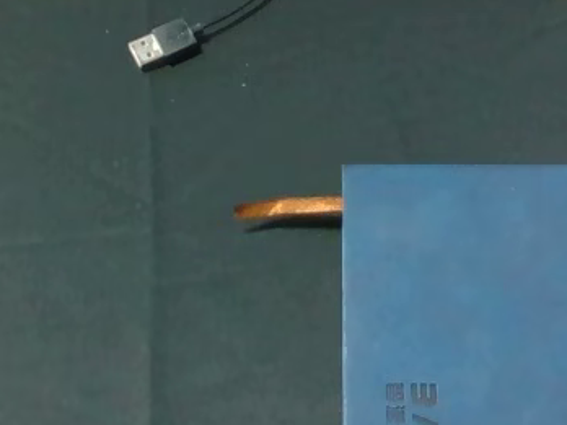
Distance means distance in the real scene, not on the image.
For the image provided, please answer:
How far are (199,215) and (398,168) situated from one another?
8.6 centimetres

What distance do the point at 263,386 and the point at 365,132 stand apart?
0.422 feet

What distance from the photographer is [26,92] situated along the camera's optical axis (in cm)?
45.9

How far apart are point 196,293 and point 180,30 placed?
13.7 centimetres

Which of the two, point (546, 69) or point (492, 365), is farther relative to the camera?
point (546, 69)

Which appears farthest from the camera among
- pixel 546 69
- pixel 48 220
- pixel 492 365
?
pixel 546 69

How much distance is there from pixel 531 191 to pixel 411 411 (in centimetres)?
10.8

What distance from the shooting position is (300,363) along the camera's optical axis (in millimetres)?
376

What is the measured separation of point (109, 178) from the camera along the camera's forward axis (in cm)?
43.0

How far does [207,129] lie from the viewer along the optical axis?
443 mm

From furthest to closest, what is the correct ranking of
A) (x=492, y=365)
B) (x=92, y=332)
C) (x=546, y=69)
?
1. (x=546, y=69)
2. (x=92, y=332)
3. (x=492, y=365)

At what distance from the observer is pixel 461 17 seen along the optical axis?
1.553ft

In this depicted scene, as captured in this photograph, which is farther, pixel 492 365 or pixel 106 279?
pixel 106 279

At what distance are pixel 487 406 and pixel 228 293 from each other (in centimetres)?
11.1

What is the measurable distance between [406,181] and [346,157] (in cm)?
3.6

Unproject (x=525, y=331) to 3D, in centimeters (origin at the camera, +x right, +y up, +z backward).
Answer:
(9.0, -4.4, -36.6)

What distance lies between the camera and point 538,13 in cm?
47.2

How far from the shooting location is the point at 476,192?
40.1cm

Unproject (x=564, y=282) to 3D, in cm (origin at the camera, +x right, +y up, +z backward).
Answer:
(10.7, -2.7, -37.6)

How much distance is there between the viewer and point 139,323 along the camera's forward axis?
389 mm

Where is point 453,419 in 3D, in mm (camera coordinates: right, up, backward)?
(60, -73, -349)

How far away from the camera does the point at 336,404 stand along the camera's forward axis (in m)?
0.366

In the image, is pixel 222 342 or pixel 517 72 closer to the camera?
pixel 222 342
